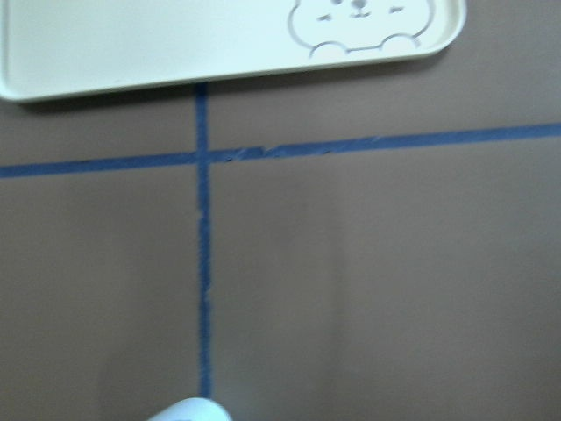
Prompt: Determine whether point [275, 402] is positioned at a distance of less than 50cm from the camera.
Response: Yes

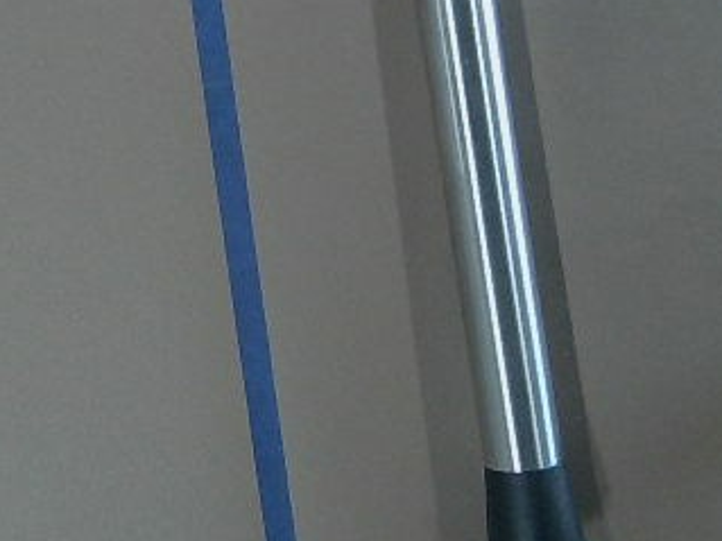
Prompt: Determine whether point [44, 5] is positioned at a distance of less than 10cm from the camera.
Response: No

